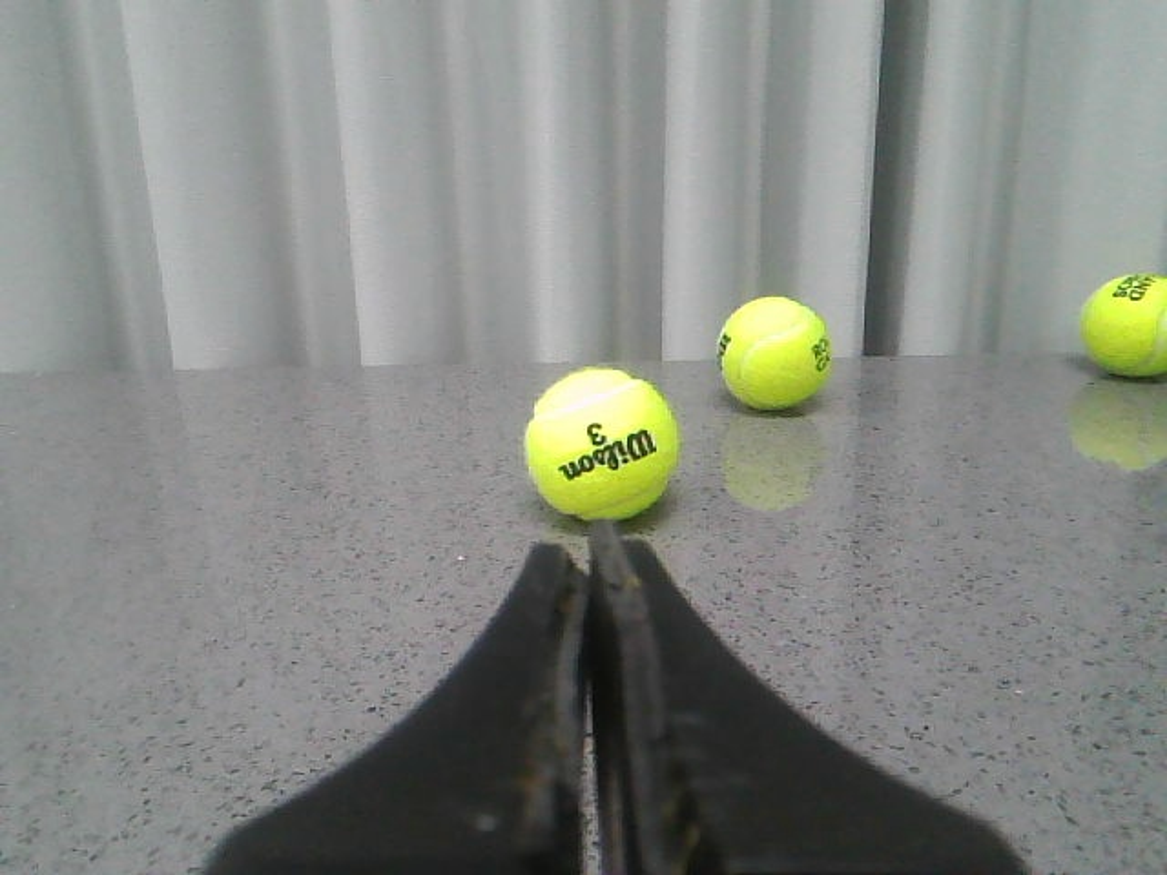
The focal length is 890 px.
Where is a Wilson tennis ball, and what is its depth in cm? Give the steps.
Position in the image: (1124, 314)
Opposite edges: (1124, 276), (1124, 374)
Apparent span = 374 - 276 = 98 px
Physical span ~ 6.3 cm
Distance from the camera = focal length * physical span / apparent span = 890 * 6.3 / 98 = 57.2 cm
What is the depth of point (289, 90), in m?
0.651
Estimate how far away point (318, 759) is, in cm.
25.9
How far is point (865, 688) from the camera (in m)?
0.282
